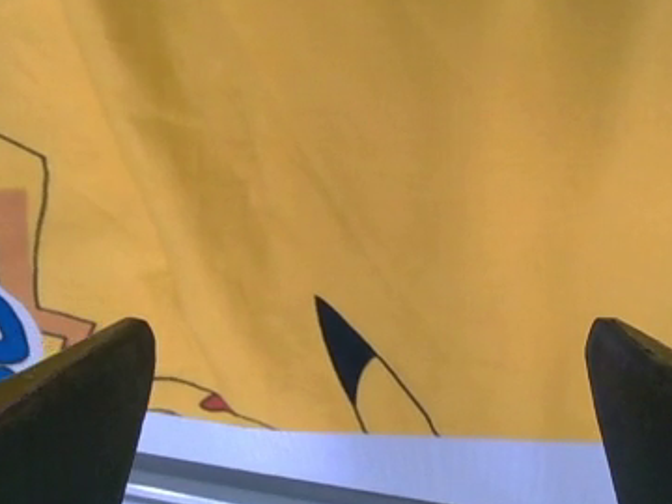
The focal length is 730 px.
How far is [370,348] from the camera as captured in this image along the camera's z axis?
0.962 ft

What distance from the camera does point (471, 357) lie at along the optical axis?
0.920ft

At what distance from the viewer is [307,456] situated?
35.0 centimetres

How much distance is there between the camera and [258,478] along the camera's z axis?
37.8 cm

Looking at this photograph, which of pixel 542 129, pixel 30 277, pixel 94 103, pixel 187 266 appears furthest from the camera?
pixel 30 277

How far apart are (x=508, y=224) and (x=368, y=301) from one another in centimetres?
6.5

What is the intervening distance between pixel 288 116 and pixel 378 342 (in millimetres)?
100

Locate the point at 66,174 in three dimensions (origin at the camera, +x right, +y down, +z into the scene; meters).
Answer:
(-0.102, -0.030, 0.283)

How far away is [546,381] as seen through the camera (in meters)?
0.277

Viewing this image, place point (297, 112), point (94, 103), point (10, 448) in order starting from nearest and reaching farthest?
point (10, 448)
point (297, 112)
point (94, 103)

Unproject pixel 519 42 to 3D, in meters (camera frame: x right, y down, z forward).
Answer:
(0.052, -0.059, 0.202)

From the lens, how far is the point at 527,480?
12.46 inches

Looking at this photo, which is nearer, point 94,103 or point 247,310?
point 94,103

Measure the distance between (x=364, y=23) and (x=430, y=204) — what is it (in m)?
0.064

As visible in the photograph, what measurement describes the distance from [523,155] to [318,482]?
20.8cm

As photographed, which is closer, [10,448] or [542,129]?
[10,448]

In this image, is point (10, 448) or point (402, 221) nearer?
point (10, 448)

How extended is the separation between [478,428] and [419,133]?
0.138 meters

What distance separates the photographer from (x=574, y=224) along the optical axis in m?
0.232

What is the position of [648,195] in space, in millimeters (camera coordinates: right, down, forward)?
(96, -18, 218)

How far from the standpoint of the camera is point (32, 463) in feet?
0.333

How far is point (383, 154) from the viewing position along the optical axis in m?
0.237

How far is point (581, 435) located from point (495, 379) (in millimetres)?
44
